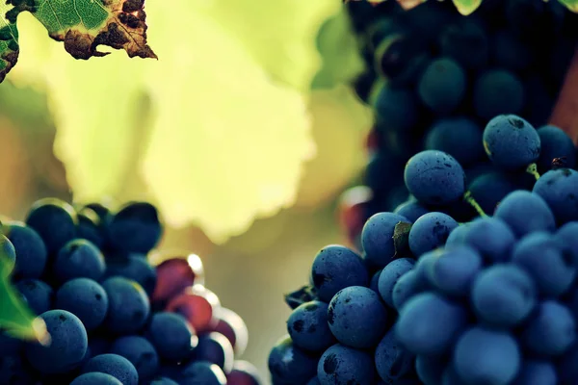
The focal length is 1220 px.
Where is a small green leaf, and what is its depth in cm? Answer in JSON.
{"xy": [402, 240], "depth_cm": 26.1}
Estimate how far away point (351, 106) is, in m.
0.42
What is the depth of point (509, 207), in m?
0.24
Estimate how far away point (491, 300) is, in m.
0.22
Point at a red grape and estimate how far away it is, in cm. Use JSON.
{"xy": [354, 211], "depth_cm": 35.4}
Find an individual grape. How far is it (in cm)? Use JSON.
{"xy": [430, 326], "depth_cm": 22.4}
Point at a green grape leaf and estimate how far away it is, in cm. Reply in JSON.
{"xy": [337, 53], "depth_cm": 39.0}
